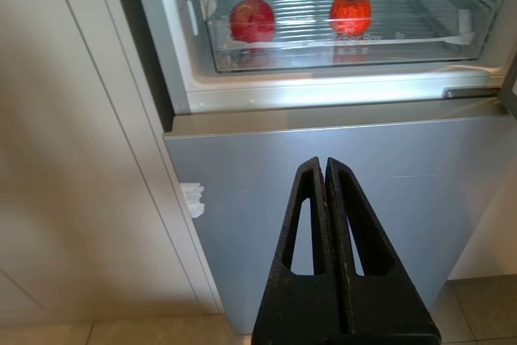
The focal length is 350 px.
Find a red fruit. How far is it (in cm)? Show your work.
Pixel: (253, 21)
Edge pixels: (230, 21), (274, 19)
Size in the image = √((274 - 230)² + (21 - 19)²) = 44 px
Physical size ≈ 7.1 cm
Distance from the camera = focal length × physical size / size in the image = 350 × 7.1 / 44 = 56.5 cm
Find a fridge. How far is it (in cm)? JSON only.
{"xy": [467, 66], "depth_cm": 56.4}
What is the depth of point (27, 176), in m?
0.663
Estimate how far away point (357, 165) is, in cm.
59.1
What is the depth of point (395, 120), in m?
0.544
